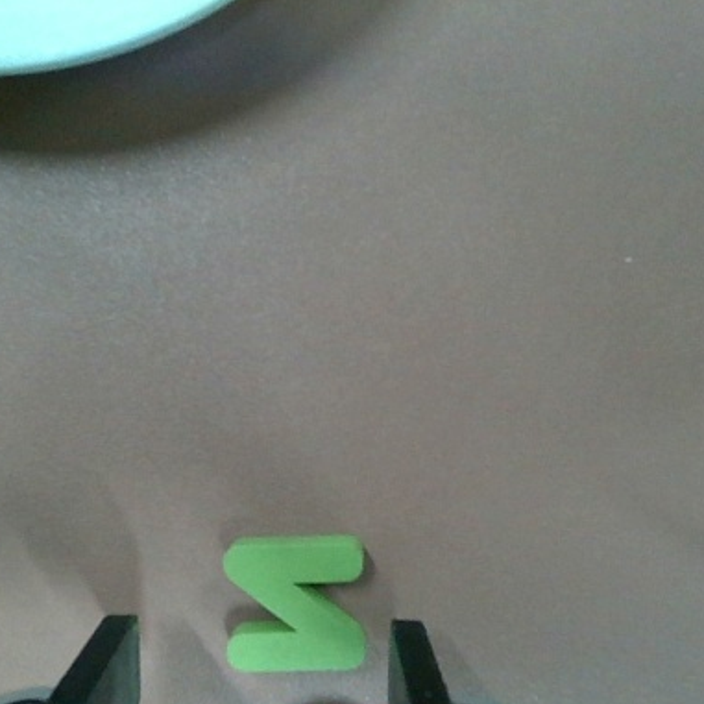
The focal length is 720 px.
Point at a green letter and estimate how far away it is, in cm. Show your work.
Pixel: (296, 605)
Edge pixels: (293, 537), (296, 672)
Size in pixels = sqrt((296 - 293)**2 + (672 - 537)**2) = 135 px
Real size ~ 3.1 cm
Distance from the camera = focal length * real size / size in pixels = 720 * 3.1 / 135 = 16.5 cm
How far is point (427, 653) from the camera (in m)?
0.141
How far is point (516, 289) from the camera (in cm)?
16.4
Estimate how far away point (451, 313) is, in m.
0.164
